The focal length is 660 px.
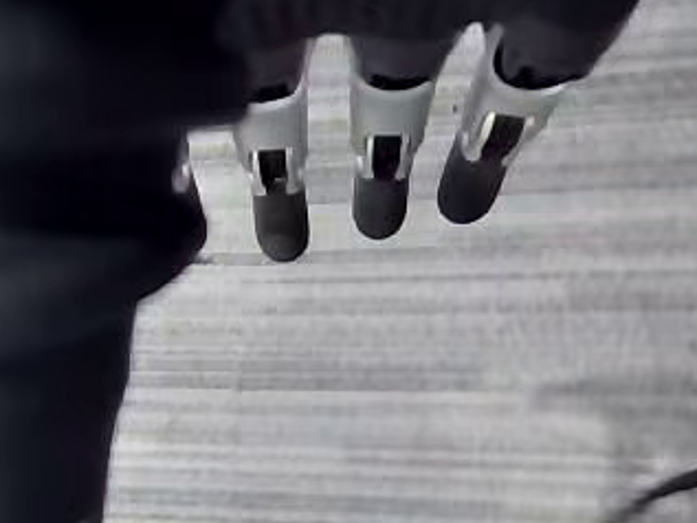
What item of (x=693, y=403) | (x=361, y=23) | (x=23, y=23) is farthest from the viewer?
(x=693, y=403)

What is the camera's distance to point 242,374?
65.2 cm

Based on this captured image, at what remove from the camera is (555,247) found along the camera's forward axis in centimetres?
64.0

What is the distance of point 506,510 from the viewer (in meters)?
0.575

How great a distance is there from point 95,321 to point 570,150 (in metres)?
0.650

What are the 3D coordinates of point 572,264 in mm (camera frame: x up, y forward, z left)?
(-6, 632, -203)

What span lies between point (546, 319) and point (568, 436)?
0.107 meters

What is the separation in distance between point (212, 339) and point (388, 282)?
0.187 m

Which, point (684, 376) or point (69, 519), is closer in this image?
point (69, 519)

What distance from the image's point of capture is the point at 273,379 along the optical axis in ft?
2.121

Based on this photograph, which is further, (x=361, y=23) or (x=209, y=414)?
(x=209, y=414)

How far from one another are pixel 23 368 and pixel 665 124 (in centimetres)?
68.7

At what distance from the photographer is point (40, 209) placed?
59mm

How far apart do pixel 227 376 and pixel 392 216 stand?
510 mm

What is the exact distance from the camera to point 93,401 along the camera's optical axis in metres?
0.088

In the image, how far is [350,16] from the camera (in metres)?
0.081

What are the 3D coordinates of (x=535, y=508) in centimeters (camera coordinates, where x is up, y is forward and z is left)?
(-21.7, 57.1, -16.5)

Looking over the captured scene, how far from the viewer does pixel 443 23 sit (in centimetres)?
8.5

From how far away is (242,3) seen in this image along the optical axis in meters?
0.070

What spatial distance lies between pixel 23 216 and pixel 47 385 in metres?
0.019

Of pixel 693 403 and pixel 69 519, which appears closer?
pixel 69 519

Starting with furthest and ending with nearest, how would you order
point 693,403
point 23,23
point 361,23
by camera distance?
point 693,403
point 361,23
point 23,23

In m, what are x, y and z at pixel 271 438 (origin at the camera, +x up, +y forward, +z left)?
(-0.173, 0.629, 0.075)
